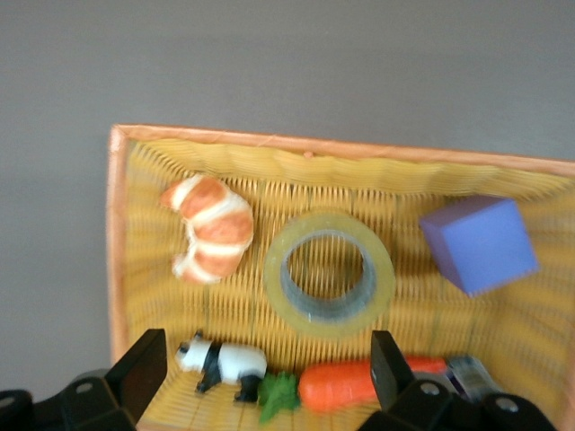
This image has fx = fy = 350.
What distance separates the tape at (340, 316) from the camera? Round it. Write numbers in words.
Thirty-one centimetres
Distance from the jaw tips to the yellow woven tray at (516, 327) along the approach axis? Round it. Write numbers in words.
Sixteen centimetres
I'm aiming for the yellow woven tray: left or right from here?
Right
